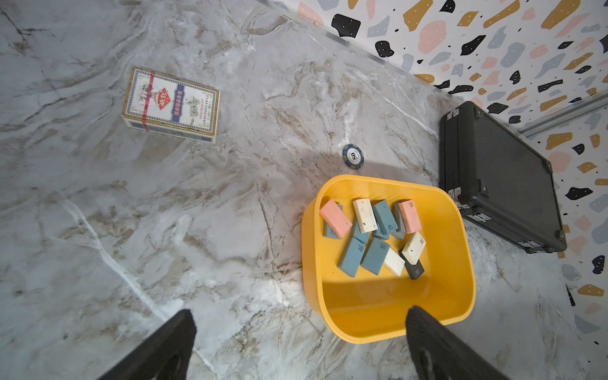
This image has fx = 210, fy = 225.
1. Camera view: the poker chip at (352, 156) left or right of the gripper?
Right
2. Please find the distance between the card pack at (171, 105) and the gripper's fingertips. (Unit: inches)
9.6 in
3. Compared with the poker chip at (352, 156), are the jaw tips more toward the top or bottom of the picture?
Bottom
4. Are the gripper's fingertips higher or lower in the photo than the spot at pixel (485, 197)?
Lower
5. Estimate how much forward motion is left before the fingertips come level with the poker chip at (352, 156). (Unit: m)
0.269 m
